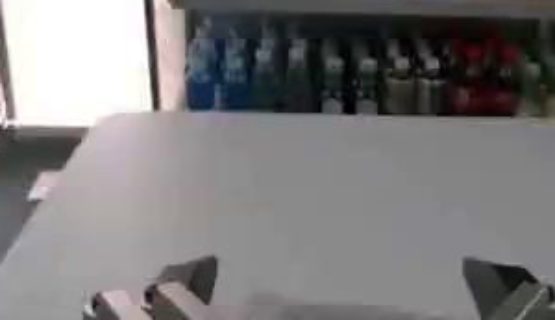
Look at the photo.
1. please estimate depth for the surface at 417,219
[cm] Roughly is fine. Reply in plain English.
In camera coordinates, the surface at 417,219 has a depth of 40 centimetres.
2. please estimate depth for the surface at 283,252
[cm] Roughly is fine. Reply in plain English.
In camera coordinates, the surface at 283,252 has a depth of 37 centimetres.
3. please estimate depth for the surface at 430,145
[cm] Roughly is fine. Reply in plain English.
In camera coordinates, the surface at 430,145 has a depth of 49 centimetres.
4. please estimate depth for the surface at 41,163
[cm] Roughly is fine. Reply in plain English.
In camera coordinates, the surface at 41,163 has a depth of 214 centimetres.
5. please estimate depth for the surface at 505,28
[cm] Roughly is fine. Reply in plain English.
In camera coordinates, the surface at 505,28 has a depth of 144 centimetres.
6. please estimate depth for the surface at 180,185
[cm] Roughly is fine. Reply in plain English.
In camera coordinates, the surface at 180,185 has a depth of 44 centimetres.
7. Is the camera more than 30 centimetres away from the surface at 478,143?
yes
